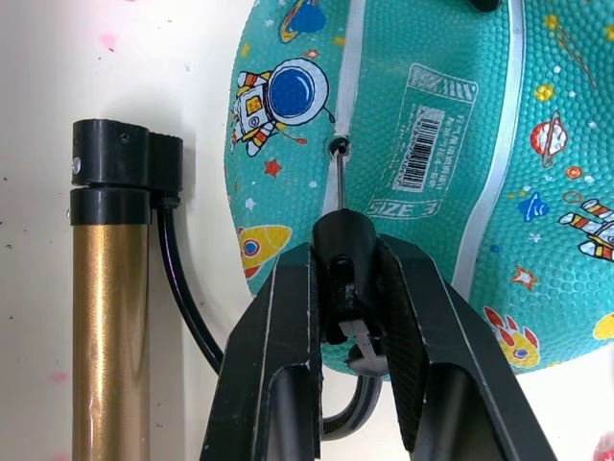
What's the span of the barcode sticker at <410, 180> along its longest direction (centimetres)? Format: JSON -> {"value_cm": 2.8}
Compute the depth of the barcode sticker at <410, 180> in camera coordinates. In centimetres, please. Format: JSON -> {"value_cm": 12.5}
